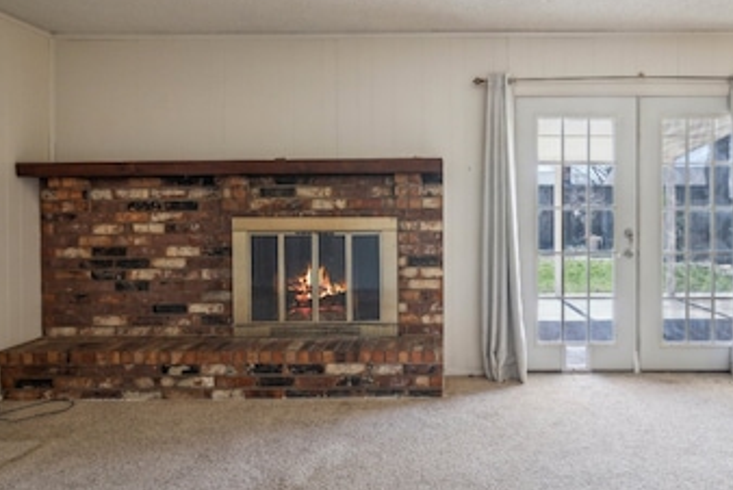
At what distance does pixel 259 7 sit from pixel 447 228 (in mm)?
1997

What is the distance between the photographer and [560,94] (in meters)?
4.02

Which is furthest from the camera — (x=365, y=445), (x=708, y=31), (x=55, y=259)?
(x=55, y=259)

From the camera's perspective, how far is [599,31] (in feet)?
12.8

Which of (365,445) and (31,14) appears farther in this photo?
(31,14)

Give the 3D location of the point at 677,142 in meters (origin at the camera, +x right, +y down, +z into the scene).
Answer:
(2.37, -0.78, 3.93)

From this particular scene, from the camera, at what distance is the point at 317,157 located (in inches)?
171

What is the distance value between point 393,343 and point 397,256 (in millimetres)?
618

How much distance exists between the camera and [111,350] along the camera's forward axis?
4090mm

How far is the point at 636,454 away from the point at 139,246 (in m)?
3.56

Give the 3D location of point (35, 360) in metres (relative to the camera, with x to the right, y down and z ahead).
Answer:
(-2.10, 0.73, 4.13)

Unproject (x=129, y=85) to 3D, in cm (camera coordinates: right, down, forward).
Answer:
(-174, -122, 452)

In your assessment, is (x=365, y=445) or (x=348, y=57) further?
(x=348, y=57)

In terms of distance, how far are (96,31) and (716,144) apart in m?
4.71

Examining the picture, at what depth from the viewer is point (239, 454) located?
314cm

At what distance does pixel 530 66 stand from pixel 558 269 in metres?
1.55

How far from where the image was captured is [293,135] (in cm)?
436

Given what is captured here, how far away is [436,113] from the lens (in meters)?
4.18

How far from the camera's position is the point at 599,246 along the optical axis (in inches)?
160

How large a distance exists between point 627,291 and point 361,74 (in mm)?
2596

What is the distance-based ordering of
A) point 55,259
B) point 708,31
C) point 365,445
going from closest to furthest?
point 365,445 < point 708,31 < point 55,259

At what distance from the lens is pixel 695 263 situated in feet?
13.0

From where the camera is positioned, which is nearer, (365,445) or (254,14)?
(365,445)
